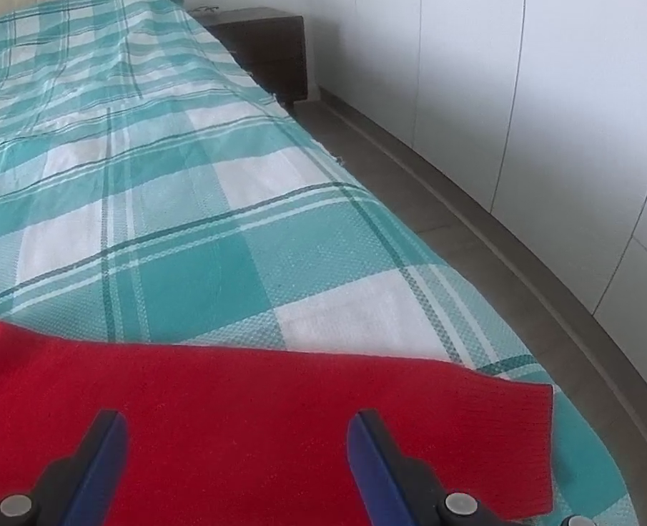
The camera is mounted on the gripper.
The nightstand at x=264, y=34 lies at roughly 136 centimeters from the camera.
Measured in 3D, the distance from the nightstand at x=264, y=34 to the teal-and-white checked bed at x=100, y=184 is 122 centimeters.
The teal-and-white checked bed at x=100, y=184 is at a depth of 36 centimeters.
